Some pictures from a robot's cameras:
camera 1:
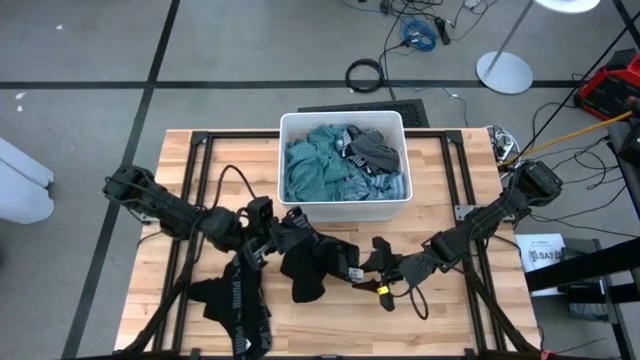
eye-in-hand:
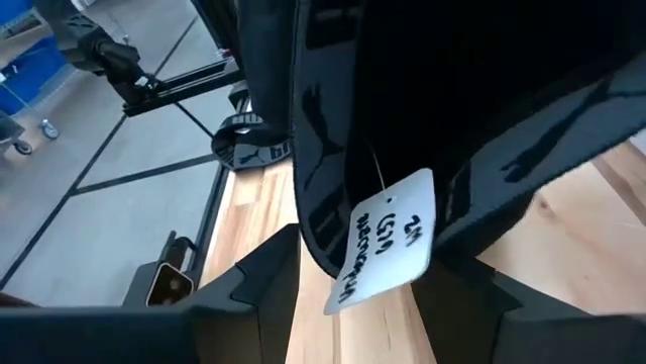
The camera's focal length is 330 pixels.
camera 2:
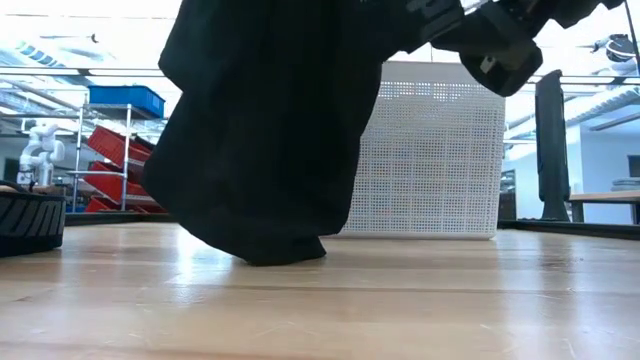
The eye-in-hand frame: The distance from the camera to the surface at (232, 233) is 34.7 cm.
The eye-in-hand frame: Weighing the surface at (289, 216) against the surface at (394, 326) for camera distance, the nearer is the surface at (394, 326).
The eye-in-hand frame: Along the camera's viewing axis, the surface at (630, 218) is 23.1 cm out.
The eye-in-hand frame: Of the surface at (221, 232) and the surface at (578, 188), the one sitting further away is the surface at (221, 232).
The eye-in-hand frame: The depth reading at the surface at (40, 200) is 223.9 cm.
